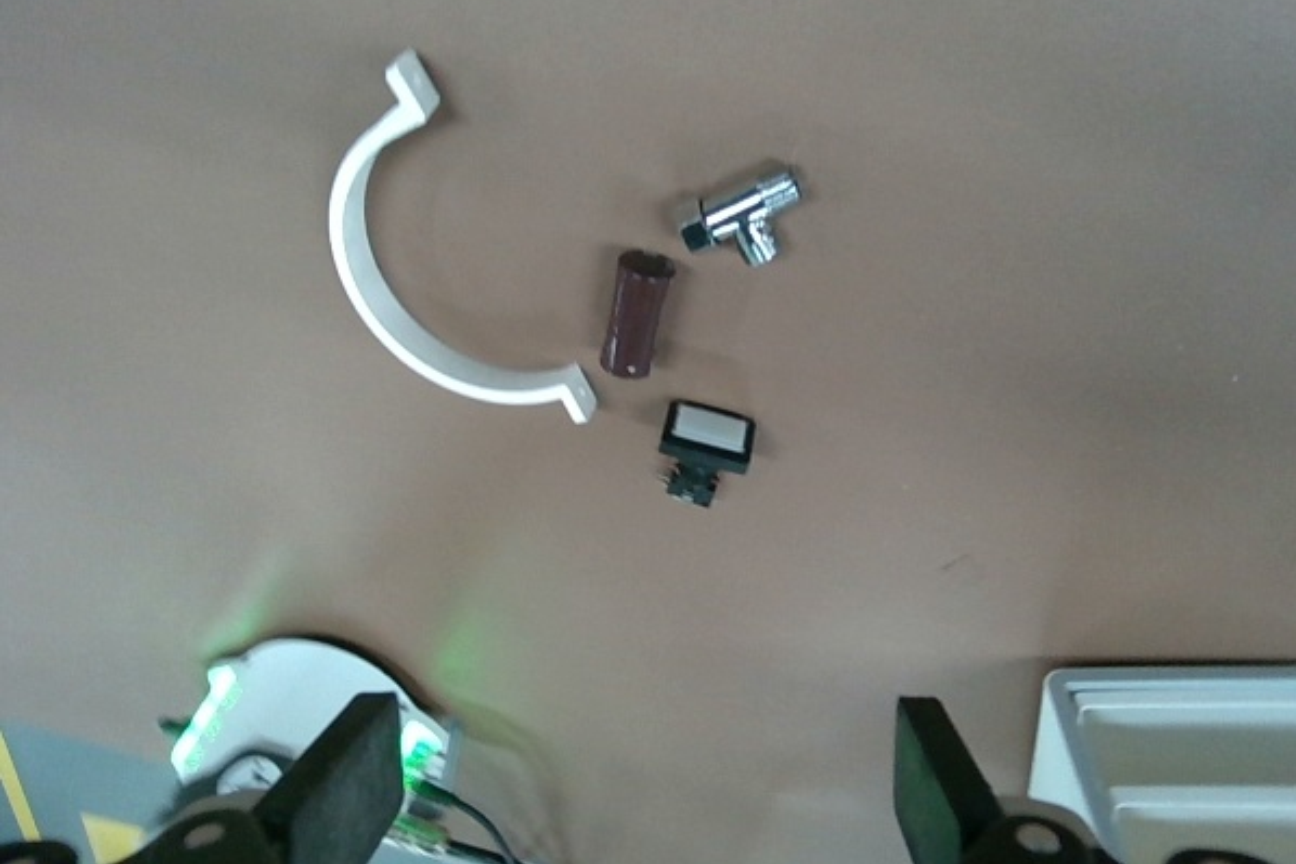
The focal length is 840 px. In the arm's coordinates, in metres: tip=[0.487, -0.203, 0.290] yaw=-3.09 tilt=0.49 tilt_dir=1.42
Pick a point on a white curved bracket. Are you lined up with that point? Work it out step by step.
White curved bracket: at (460, 373)
Going straight down, the gripper lands at: (738, 240)
Gap right in the picture ≈ -0.153 m
Gap up in the picture ≈ -0.082 m
Picture right, in the arm's axes = (cos(yaw), sin(yaw)) = (cos(-3.09), sin(-3.09)) = (-0.999, -0.052)
Picture up, in the arm's axes = (-sin(yaw), cos(yaw)) = (0.052, -0.999)
Move = gap right × picture right + gap up × picture up = -0.153 × (-0.999, -0.052) + (-0.082) × (0.052, -0.999) = (0.149, 0.090) m
Goal = tip + move = (0.487, -0.203) + (0.149, 0.090) = (0.636, -0.113) m
Distance to move = √(0.149² + 0.090²) = 0.174 m
Lined up (within 0.02 m)? 0.174 ≥ 0.02, so no
